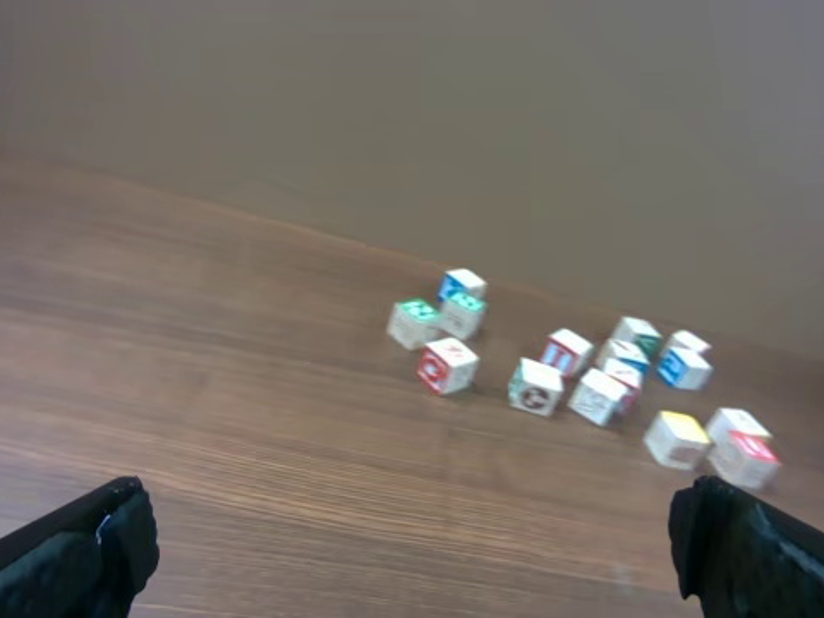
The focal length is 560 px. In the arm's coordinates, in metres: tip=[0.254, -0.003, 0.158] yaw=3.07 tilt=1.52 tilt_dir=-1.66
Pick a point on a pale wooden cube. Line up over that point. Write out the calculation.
Pale wooden cube: pixel (448, 361)
Going straight down, the gripper lands: below the image
Gap right in the image ≈ 0.068 m
Gap up in the image ≈ 0.275 m
Image right, in the arm's axes = (cos(yaw), sin(yaw)) = (cos(3.07), sin(3.07)) = (-0.997, 0.072)
Image up, in the arm's axes = (-sin(yaw), cos(yaw)) = (-0.072, -0.997)
Move = gap right × image right + gap up × image up = 0.068 × (-0.997, 0.072) + 0.275 × (-0.072, -0.997) = (-0.088, -0.269) m
New position = tip + move = (0.254, -0.003) + (-0.088, -0.269) = (0.166, -0.272) m
Length of the move = √((-0.088)² + (-0.269)²) = 0.283 m
Lined up to begin with (within 0.02 m)? 0.283 ≥ 0.02, so no
